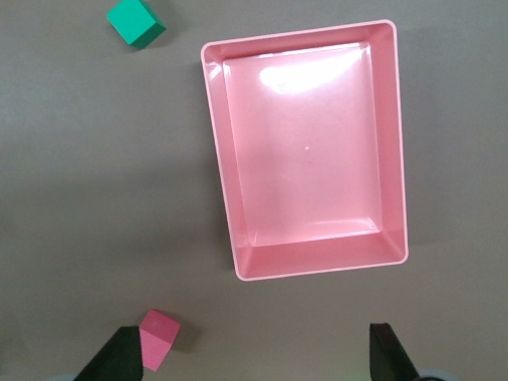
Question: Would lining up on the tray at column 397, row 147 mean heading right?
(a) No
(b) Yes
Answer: b

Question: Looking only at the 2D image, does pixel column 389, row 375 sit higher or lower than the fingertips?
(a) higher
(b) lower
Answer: b

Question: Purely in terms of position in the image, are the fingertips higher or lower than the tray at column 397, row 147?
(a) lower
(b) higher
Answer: a

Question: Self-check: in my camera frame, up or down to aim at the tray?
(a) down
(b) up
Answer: b

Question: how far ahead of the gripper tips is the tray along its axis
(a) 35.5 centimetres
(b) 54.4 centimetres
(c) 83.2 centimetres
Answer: a

